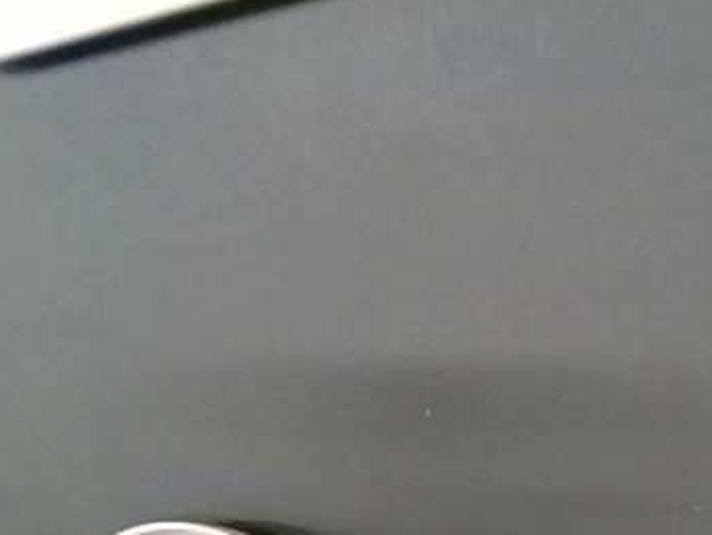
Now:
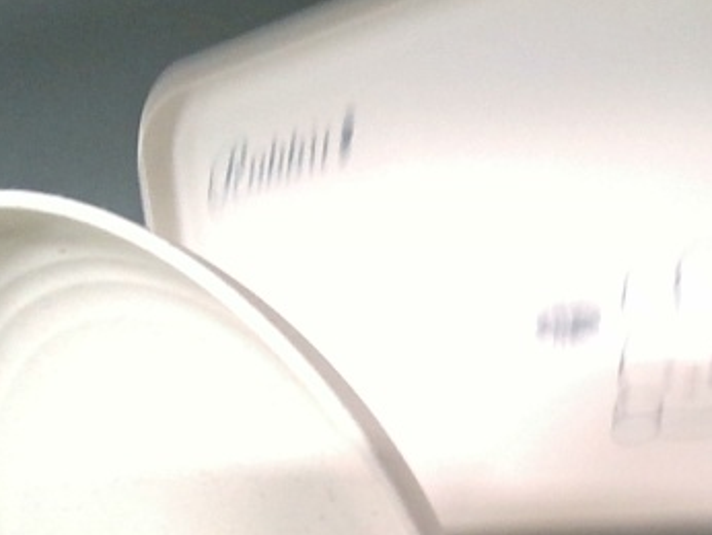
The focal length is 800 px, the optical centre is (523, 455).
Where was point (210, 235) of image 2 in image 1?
out of view
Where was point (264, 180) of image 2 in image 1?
out of view
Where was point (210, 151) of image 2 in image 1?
out of view
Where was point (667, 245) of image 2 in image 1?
out of view
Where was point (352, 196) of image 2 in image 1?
out of view
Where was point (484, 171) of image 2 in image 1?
out of view
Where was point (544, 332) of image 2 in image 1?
out of view
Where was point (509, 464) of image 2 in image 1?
out of view
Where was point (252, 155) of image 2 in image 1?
out of view
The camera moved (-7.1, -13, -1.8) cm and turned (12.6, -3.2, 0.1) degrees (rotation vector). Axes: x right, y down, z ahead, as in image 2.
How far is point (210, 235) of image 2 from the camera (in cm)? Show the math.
In image 1: out of view, so can't triangulate
Depth by eye ~ 37.7 cm
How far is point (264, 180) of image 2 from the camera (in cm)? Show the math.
In image 1: out of view, so can't triangulate
Depth by eye ~ 36.2 cm
